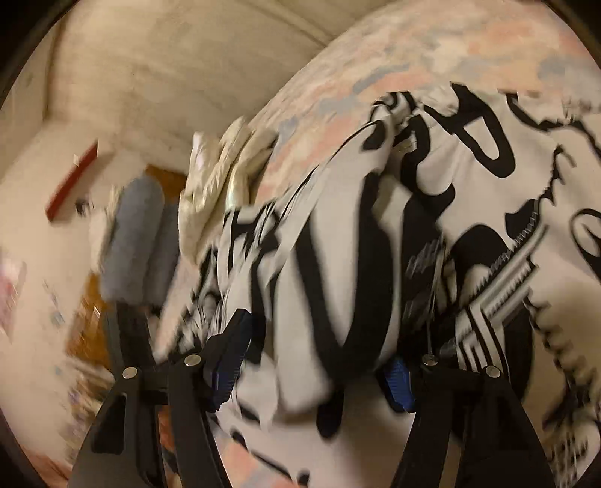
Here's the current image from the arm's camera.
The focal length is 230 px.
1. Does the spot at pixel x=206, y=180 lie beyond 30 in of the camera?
No
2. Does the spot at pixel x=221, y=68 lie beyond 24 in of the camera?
Yes
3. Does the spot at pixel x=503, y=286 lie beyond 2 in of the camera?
Yes
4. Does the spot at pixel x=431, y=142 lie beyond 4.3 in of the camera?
Yes
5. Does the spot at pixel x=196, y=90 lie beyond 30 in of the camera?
Yes
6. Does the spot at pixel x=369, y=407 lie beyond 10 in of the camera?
No
